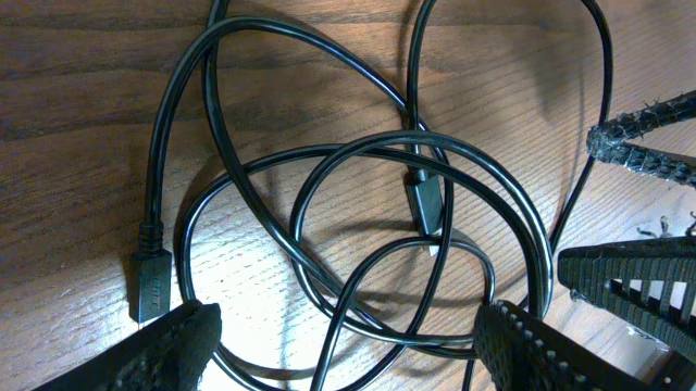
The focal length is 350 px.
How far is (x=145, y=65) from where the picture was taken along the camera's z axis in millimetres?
106

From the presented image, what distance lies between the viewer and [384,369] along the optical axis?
16.5 centimetres

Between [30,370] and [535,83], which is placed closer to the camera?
[30,370]

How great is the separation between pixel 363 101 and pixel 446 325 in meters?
0.130

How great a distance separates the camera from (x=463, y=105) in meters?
0.176

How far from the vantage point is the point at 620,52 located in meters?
0.247

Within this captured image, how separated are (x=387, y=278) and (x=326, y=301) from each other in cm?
3.6

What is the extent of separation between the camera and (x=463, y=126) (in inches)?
7.02

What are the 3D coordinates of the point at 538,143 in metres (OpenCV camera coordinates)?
(0.115, -0.032, 0.214)

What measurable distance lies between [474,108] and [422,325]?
4.57 inches

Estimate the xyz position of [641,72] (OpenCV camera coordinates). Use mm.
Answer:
(222, -95, 267)

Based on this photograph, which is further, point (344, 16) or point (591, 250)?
point (344, 16)

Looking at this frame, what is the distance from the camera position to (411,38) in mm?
150

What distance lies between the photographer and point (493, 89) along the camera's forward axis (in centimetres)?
18.6

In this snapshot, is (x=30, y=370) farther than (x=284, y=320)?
No

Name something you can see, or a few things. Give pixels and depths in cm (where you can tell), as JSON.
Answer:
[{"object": "table", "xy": [65, 65], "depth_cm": 9.7}, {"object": "black cables", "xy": [156, 141]}, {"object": "plug", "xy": [152, 285], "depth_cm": 10.9}]

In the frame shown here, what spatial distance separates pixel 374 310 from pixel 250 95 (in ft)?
0.359

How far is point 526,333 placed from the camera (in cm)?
7.7
